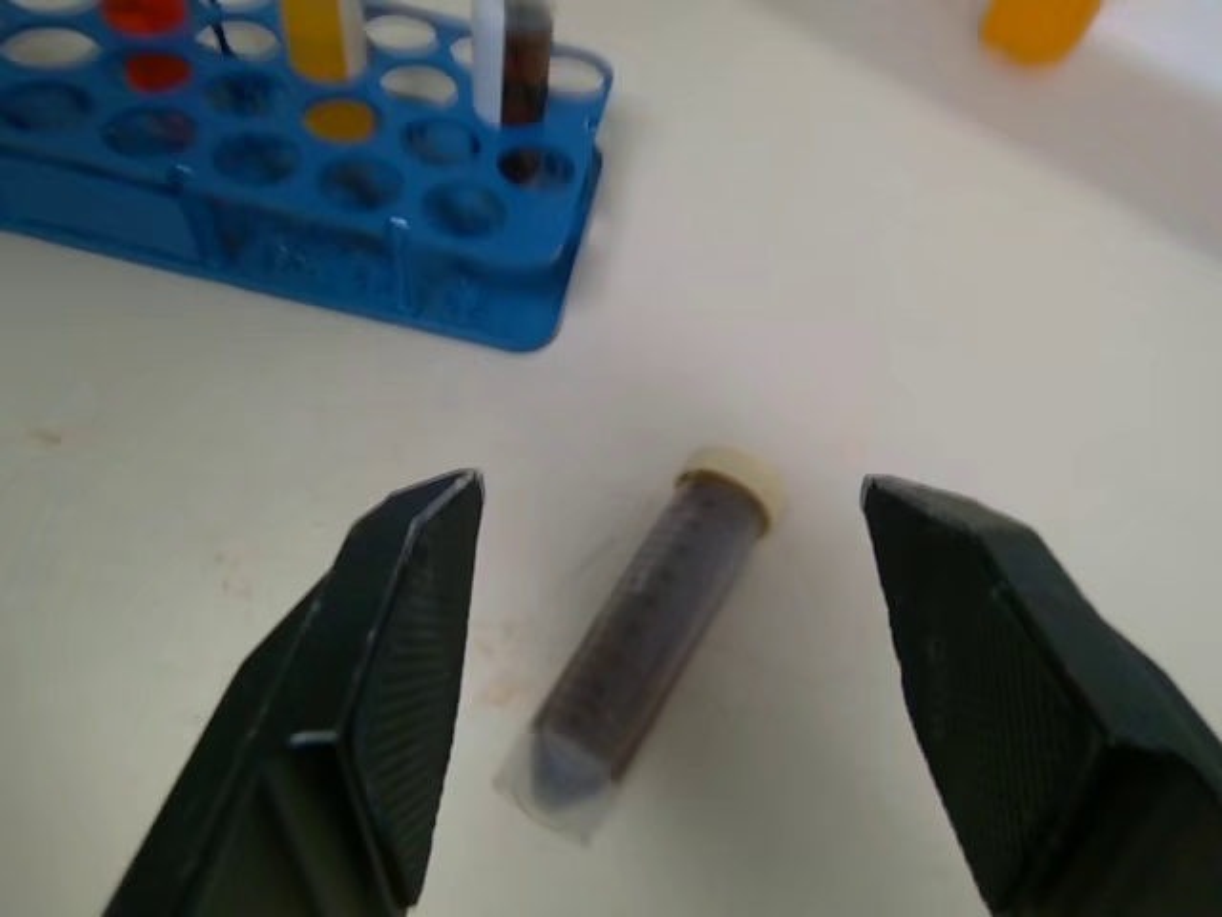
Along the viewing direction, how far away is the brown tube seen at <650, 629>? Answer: approx. 7.8 inches
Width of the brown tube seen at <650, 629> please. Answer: approx. 1.1 inches
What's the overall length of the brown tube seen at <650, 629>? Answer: approx. 4.9 inches
